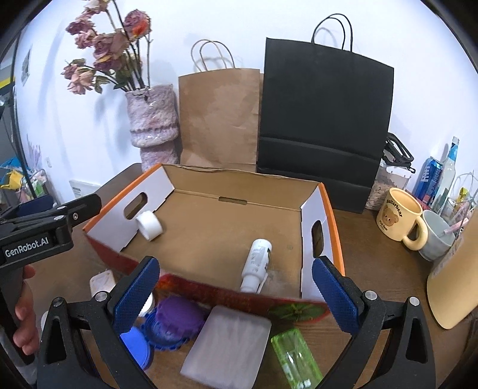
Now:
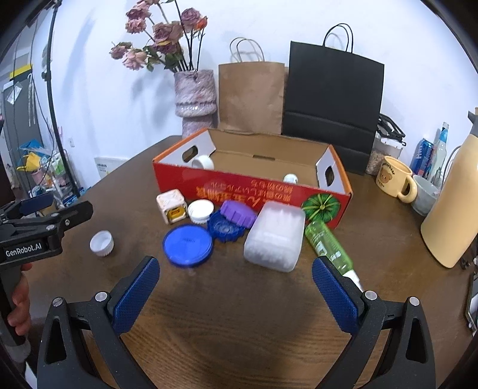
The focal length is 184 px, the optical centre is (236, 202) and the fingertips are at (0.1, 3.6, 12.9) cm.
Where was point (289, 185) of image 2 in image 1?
[245, 296]
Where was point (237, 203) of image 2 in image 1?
[179, 300]
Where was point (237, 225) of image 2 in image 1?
[178, 334]
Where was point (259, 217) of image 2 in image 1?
[203, 330]
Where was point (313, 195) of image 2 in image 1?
[284, 304]
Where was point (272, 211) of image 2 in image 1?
[223, 319]
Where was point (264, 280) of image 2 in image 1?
out of view
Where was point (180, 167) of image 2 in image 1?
[108, 248]
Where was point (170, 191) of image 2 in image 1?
[103, 273]
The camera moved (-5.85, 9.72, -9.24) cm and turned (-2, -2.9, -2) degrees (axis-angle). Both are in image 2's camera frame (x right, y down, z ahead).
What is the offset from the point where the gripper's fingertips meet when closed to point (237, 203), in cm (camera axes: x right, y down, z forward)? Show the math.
Same point in image 1: (179, 300)
Lens distortion: too large to triangulate
Depth ≈ 25.8 cm
Right of the camera ≈ 0.2 cm
Down from the camera ≈ 0.0 cm
From the fingertips = (right, down, depth) − fingertips = (0.2, 0.0, 25.8) − (0.1, 3.6, 12.9) = (0.1, -3.6, 12.9) cm
Would the fingertips close on that exact spot? no
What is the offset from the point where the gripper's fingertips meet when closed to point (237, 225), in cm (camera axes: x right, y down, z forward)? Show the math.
Same point in image 1: (178, 334)
Lens distortion: too large to triangulate
Depth ≈ 24.5 cm
Right of the camera = (x − centre x) × depth ÷ focal length = (237 − 236) × 24.5 ÷ 184 = 0.1 cm
Down from the camera = (y − centre y) × depth ÷ focal length = (225 − 202) × 24.5 ÷ 184 = 3.1 cm
From the fingertips = (right, down, depth) − fingertips = (0.1, 3.1, 24.5) − (0.1, 3.6, 12.9) = (0.0, -0.5, 11.6) cm
Would the fingertips close on that exact spot? no
